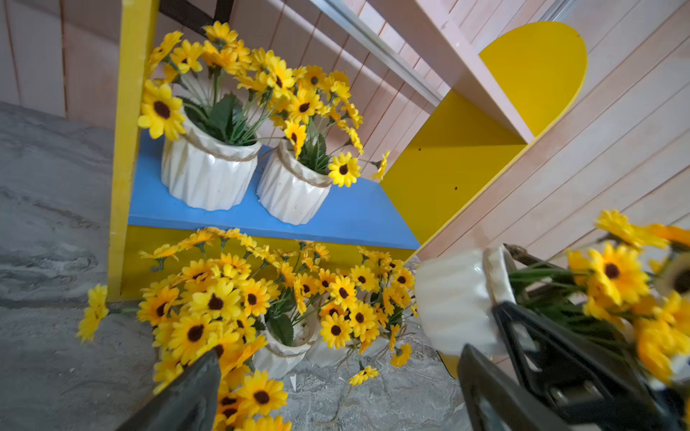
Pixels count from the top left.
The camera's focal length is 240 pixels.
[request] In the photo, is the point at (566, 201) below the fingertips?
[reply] no
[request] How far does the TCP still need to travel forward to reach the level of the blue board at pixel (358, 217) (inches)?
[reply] 13.3
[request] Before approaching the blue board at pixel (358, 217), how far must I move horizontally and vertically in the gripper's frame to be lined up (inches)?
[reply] right: 1.4 and down: 4.3
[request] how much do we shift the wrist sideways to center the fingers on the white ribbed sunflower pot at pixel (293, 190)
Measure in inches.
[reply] left: 2.2
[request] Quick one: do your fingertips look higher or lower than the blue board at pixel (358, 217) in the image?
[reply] lower
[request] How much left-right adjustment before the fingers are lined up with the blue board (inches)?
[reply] right: 1.4
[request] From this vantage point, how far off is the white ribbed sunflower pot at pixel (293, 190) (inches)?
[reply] 11.8
